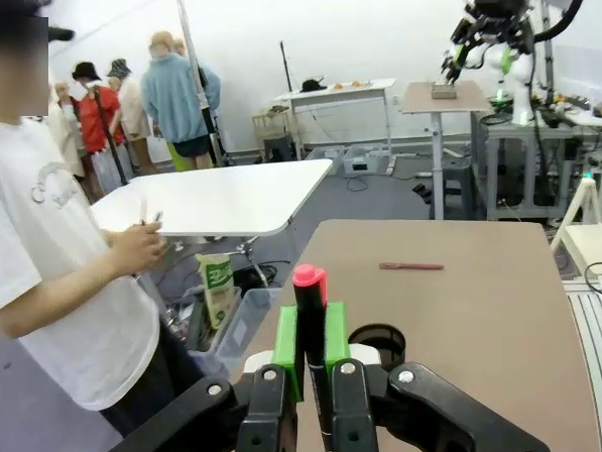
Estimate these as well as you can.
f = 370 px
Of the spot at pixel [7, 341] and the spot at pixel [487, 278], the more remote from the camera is the spot at pixel [7, 341].
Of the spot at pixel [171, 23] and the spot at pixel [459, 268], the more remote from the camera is the spot at pixel [171, 23].
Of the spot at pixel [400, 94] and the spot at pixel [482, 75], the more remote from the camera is the spot at pixel [400, 94].
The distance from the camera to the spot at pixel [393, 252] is 3 ft.
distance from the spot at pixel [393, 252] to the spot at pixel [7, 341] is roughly 10 ft
